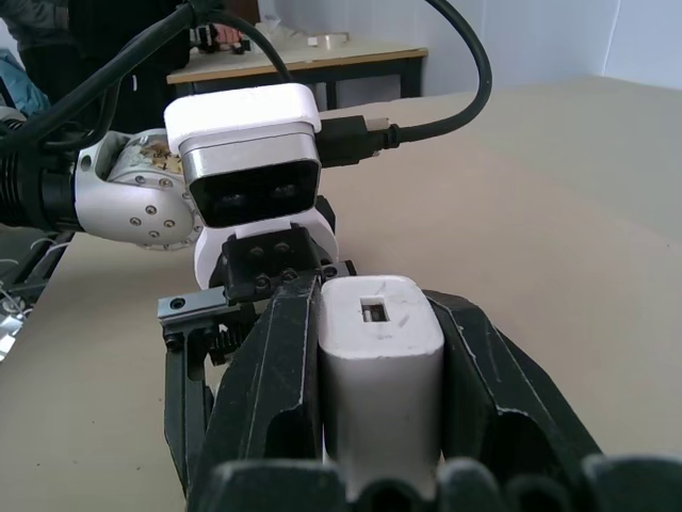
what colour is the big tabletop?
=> Beige / light tan
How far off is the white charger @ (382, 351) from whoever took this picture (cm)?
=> Its depth is about 7.0 centimetres.
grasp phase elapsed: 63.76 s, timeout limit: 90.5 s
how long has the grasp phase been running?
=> 63.76 s
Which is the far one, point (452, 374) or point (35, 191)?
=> Point (35, 191), I'd say.
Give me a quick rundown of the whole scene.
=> Black gripper jaws are holding a white block-shaped item with a small rectangular slot in its top, over a large beige table. Behind it is a white and black robot arm with a camera-like module and a thick black cable plugged in. In the background there's another table by a pale wall, and someone in dark clothing at the upper left.
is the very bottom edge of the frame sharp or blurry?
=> Blurry, out of focus
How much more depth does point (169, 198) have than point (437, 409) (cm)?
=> Point (169, 198) is 16.2 centimetres farther back.
